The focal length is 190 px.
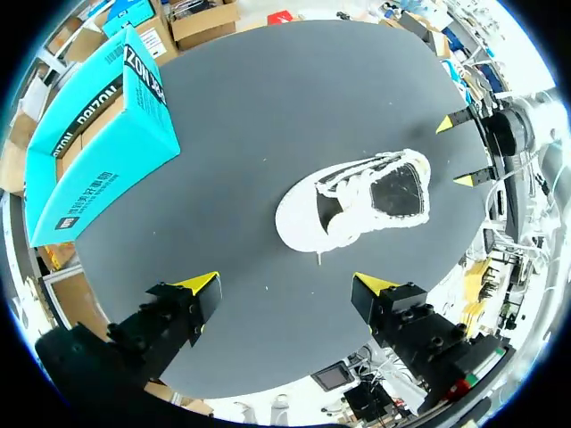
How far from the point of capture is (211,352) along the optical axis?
0.248m

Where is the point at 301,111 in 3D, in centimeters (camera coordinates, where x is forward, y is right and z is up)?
(26.7, 2.2, 15.5)

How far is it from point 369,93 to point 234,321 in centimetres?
46.8

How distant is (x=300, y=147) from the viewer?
0.267 metres

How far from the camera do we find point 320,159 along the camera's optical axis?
0.271 metres

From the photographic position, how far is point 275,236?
263 mm

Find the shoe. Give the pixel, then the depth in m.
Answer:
(357, 201), 0.192 m

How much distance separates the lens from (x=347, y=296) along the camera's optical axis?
27.9cm

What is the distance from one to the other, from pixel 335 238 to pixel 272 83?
0.260 metres

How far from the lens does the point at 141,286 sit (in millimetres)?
232

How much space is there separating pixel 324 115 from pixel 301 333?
36.3 cm

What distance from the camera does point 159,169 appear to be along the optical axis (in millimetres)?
239

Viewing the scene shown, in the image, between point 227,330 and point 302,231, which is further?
point 227,330

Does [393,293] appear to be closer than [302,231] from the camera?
Yes

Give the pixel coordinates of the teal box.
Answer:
(95,142)

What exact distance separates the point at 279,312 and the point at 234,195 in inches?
7.51

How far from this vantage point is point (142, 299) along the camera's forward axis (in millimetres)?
231

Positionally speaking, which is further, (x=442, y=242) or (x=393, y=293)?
(x=442, y=242)

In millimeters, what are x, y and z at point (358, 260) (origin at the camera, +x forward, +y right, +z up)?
(280, 114, -82)
